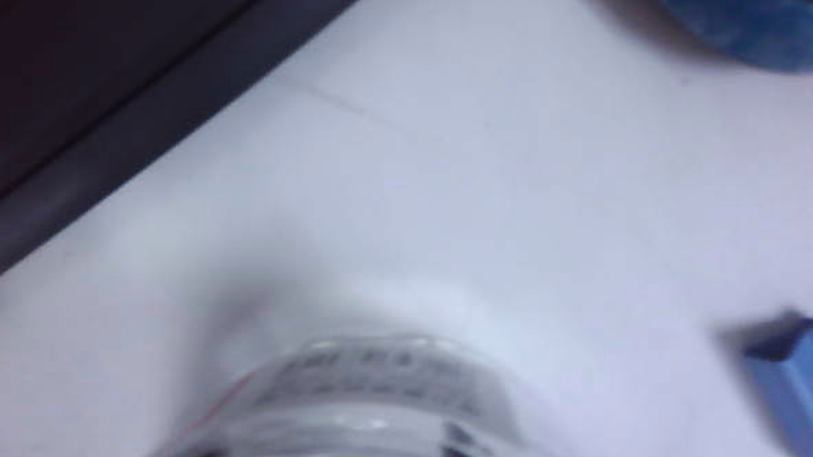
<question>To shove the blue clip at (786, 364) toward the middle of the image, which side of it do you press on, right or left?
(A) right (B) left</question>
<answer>A</answer>
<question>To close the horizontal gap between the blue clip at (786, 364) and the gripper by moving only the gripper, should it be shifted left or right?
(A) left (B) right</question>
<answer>B</answer>
